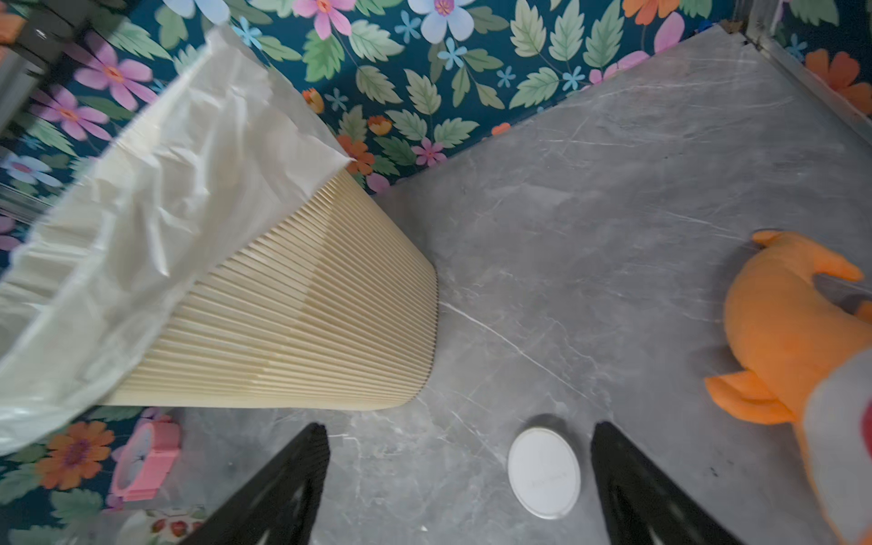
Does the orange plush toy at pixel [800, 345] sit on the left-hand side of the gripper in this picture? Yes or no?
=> No.
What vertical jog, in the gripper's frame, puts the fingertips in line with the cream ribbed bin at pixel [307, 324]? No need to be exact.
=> Down: 5 centimeters.
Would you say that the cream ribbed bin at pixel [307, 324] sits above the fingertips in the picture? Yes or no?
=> Yes.
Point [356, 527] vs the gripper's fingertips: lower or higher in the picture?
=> Lower.
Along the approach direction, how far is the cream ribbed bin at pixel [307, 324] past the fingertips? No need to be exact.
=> About 12 centimeters.
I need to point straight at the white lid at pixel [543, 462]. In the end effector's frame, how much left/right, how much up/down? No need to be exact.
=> Right: 8 centimeters, then down: 18 centimeters.
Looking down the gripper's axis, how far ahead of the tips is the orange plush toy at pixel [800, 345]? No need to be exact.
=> About 9 centimeters.
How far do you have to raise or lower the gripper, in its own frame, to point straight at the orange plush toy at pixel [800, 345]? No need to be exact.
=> Down: 4 centimeters.
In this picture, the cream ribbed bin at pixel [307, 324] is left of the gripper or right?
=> Left.
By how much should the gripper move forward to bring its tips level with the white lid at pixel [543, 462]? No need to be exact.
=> About 11 centimeters.
